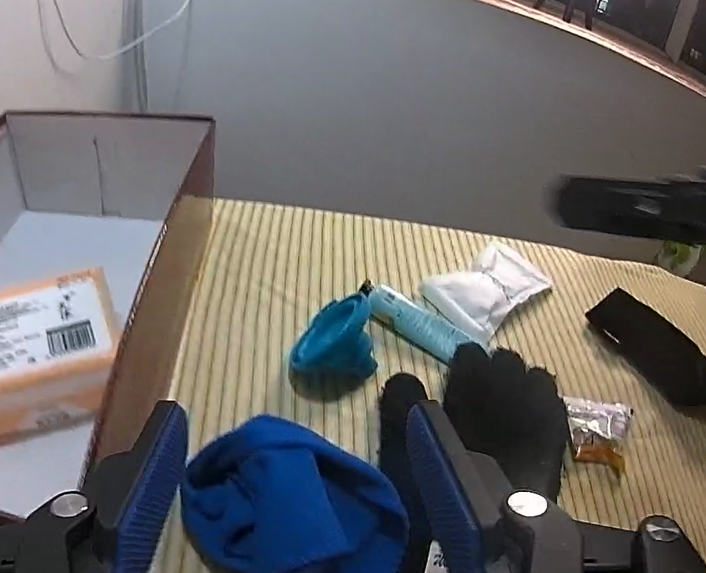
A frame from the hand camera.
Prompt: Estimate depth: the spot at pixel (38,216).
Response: approx. 0.358 m

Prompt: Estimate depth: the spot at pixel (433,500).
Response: approx. 0.092 m

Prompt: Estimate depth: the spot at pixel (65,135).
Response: approx. 0.319 m

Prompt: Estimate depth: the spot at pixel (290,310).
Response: approx. 0.344 m

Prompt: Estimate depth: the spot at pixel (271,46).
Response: approx. 0.644 m

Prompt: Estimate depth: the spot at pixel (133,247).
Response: approx. 0.357 m

